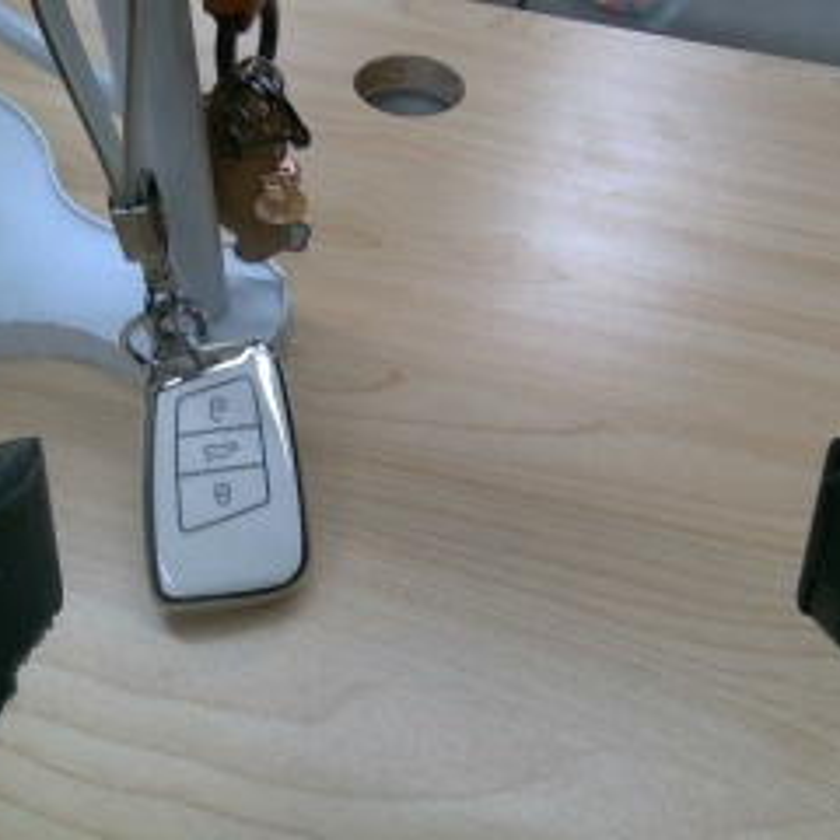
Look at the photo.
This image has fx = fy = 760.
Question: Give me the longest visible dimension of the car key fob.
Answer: 0.065 m

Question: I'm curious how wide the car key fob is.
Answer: 0.036 m

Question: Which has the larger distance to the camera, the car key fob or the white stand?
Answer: the white stand

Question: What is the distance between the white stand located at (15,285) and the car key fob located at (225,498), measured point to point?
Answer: 0.111 m

